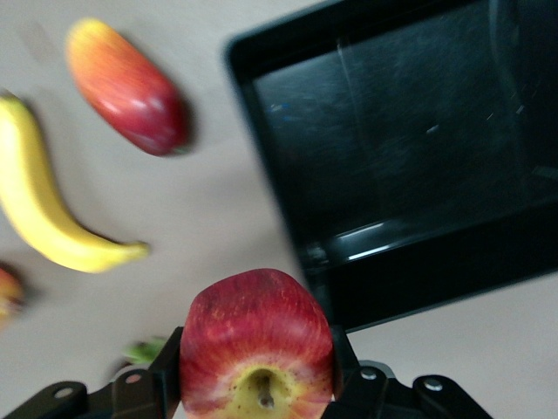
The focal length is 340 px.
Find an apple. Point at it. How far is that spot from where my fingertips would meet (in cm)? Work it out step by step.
Where the fingertips would meet: pixel (260, 341), depth: about 16.4 cm
Apple: pixel (256, 344), depth: about 13.0 cm
Ahead = object depth - fingertip depth = 13.0 - 16.4 = -3.4 cm
Right of the fingertips: about 0.1 cm
Down from the fingertips: about -1.2 cm
Straight-line distance = sqrt(ahead^2 + right^2 + down^2) = sqrt((-3.4)^2 + 0.1^2 + (-1.2)^2) = 3.6 cm
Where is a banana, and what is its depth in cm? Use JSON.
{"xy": [33, 207], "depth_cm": 31.4}
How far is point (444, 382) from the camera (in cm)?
10.3
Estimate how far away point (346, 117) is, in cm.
32.3
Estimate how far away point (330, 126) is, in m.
0.326
